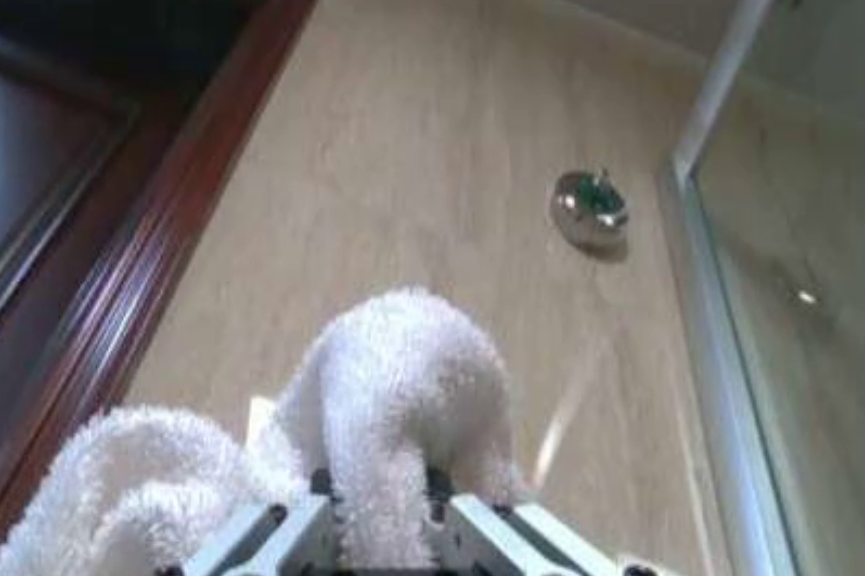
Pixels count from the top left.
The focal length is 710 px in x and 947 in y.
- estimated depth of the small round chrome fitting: 84.5 cm
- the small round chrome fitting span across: 9.4 cm
